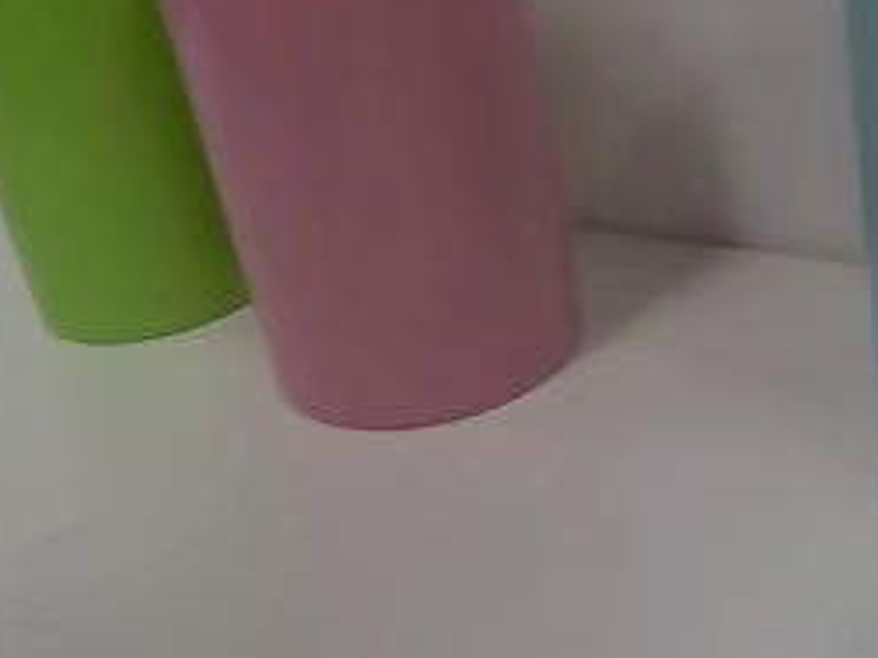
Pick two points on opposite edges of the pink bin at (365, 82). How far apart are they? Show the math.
Actual size ~ 13.8 cm
Edge pixels: (221, 181), (540, 101)
Size in the image = sqrt((540 - 221)**2 + (181 - 101)**2) = 329 px
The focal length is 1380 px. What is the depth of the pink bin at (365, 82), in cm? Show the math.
Depth = focal length * actual size / size in the image = 1380 * 13.8 / 329 = 57.9 cm
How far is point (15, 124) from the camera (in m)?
0.670
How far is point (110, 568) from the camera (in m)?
0.541
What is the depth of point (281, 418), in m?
0.624
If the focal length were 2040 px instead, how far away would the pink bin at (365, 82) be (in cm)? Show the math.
Depth = focal length * actual size / size in the image = 2040 * 13.8 / 329 = 85.6 cm
